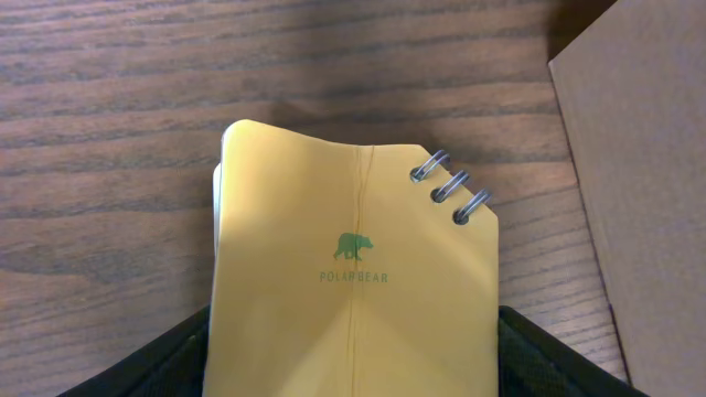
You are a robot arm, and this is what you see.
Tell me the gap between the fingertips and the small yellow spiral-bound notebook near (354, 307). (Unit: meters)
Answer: 0.014 m
